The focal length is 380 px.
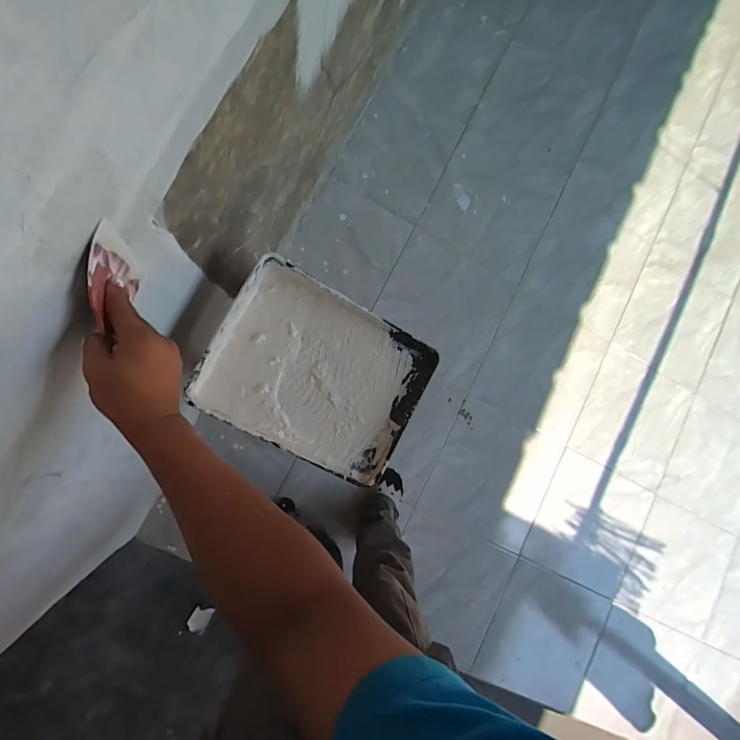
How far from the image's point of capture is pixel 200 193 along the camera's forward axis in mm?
486

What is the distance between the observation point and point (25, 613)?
1.936ft

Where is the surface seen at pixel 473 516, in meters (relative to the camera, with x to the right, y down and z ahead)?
(0.329, 0.466, 1.198)

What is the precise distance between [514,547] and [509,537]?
0.138ft

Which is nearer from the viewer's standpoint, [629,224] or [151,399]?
[151,399]

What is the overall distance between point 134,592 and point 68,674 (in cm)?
27.2

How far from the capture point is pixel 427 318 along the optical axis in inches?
46.97

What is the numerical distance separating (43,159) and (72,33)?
79mm

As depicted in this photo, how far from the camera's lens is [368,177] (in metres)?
1.162

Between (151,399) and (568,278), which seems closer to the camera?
(151,399)

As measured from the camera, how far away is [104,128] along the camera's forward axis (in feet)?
0.968

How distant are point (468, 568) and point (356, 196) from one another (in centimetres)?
121.5

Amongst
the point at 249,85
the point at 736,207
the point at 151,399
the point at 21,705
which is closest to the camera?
the point at 151,399

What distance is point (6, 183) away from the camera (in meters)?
0.241

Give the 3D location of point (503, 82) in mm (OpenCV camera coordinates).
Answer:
(431, -932, 1220)

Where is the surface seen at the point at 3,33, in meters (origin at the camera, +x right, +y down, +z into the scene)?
(-0.195, -0.179, 0.201)

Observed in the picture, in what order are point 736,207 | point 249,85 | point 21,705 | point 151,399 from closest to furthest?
point 151,399 < point 249,85 < point 21,705 < point 736,207

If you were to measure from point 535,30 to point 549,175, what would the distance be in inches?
17.87

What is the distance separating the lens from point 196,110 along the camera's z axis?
39.2cm

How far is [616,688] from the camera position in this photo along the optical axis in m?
1.235

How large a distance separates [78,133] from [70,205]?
2.20 inches

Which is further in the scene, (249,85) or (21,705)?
(21,705)

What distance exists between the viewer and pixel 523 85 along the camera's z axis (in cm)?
121.8
